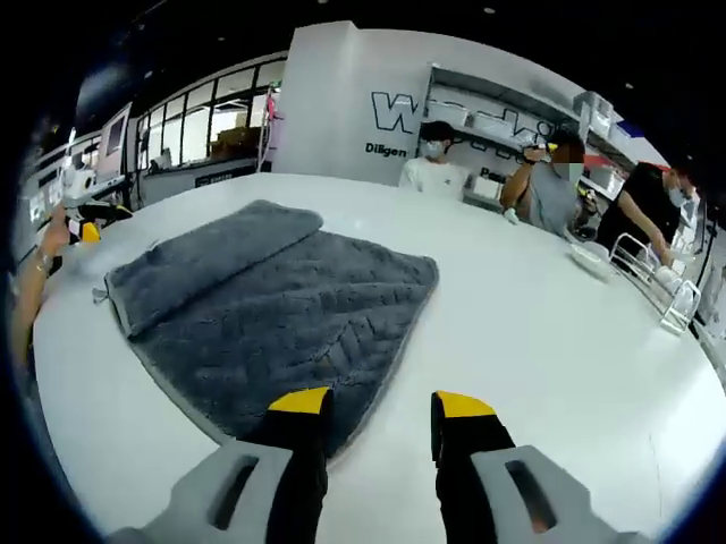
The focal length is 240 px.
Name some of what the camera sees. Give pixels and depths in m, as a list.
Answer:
- grey towel (272, 306): 0.203 m
- white tabletop (533, 351): 0.206 m

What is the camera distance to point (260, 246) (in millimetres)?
288

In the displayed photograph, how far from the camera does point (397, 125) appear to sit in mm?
2170

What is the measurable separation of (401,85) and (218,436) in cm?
290.0

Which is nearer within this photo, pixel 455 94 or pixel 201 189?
pixel 201 189

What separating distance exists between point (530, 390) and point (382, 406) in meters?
0.132

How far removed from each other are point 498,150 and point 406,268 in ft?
8.489

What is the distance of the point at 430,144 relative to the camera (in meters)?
1.310

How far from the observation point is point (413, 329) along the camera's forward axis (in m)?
0.218

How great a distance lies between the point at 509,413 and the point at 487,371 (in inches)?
1.79

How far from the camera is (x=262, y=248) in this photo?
0.933 ft

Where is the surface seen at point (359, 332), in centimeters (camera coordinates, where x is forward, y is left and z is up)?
(19.8, 1.5, -4.2)

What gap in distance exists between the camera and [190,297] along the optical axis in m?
0.186

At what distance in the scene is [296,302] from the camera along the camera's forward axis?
216mm

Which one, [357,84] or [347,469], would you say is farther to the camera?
[357,84]

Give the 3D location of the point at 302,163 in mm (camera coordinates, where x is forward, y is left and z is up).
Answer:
(2378, 843, 1350)

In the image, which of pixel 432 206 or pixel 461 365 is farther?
pixel 432 206

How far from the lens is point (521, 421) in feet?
0.448
